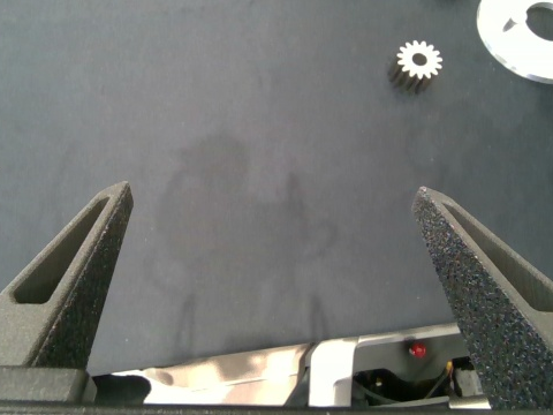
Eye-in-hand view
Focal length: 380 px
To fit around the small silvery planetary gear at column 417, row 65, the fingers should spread 3.9cm.
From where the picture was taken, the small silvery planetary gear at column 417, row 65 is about 35.1cm away.
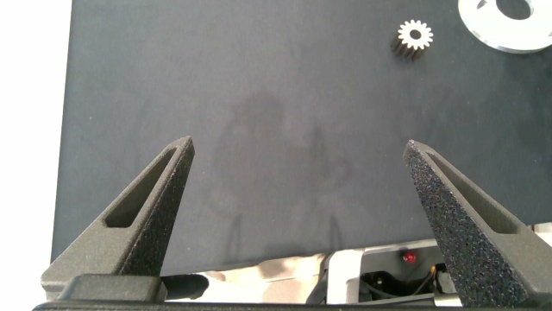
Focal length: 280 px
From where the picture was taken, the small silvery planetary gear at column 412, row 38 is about 34.4cm away.
